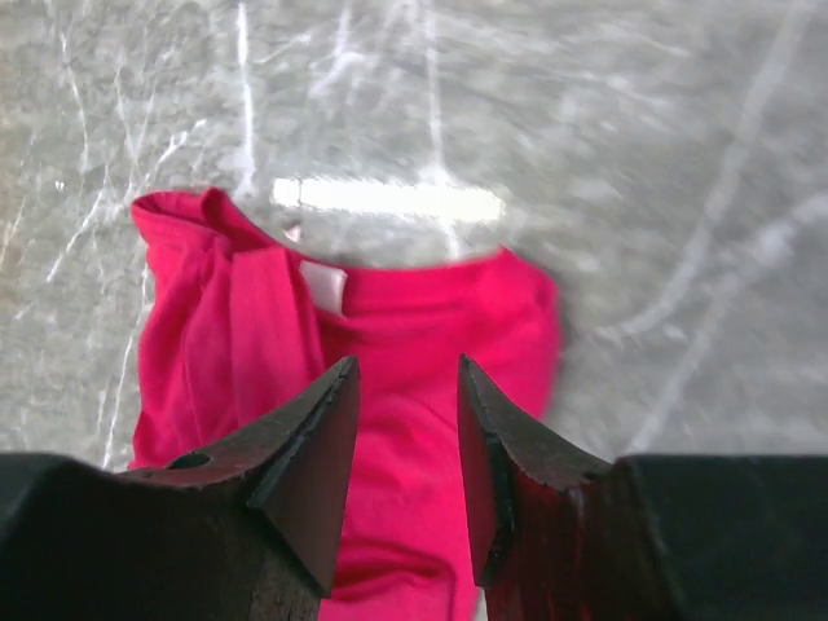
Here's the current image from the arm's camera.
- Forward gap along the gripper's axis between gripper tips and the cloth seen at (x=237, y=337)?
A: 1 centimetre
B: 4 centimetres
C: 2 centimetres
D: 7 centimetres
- D
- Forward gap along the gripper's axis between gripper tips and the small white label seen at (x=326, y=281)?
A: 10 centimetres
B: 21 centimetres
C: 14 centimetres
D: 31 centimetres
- A
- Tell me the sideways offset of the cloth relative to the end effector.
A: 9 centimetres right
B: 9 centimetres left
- B
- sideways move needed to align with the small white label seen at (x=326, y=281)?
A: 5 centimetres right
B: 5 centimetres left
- B
